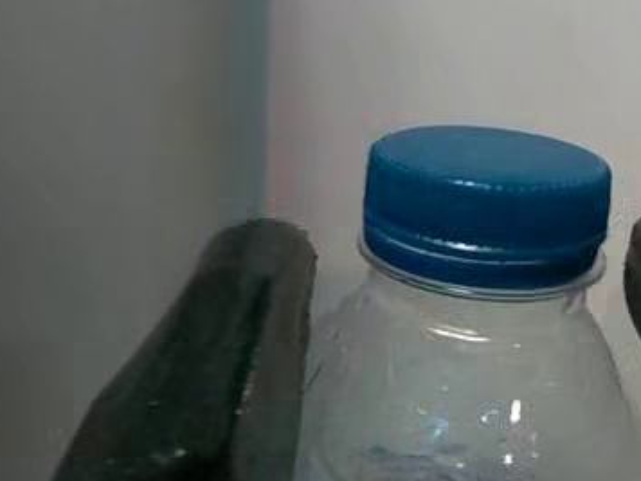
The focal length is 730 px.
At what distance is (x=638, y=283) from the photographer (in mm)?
93

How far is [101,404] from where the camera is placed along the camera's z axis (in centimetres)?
6.8

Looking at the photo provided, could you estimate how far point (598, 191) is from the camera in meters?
0.081

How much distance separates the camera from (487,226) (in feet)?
0.257

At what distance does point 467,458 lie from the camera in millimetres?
93

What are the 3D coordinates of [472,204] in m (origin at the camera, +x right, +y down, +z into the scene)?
(0.016, -0.004, 0.077)

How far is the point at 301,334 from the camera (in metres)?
0.087

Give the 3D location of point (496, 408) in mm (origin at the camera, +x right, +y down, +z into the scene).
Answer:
(22, 21, 91)

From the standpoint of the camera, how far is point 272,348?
74 millimetres

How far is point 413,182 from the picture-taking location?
7.9 cm

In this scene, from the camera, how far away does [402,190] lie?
0.081 metres

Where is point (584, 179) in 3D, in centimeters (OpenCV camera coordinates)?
(3.0, -0.7, 7.9)

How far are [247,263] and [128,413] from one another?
0.072ft
